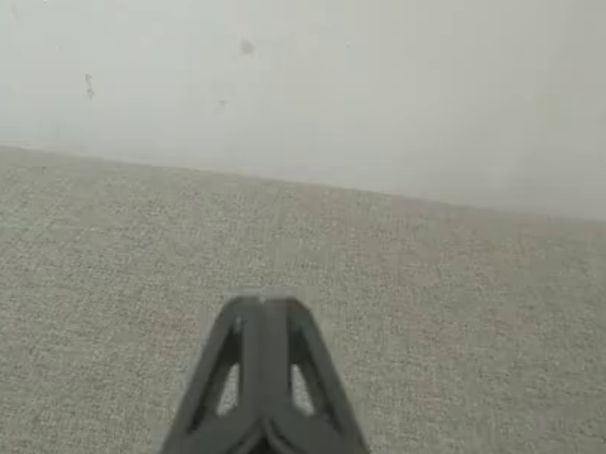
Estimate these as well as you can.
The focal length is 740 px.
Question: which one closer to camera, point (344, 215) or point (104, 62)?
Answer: point (344, 215)

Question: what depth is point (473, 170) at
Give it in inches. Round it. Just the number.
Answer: 23

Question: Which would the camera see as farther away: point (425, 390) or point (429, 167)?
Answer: point (429, 167)

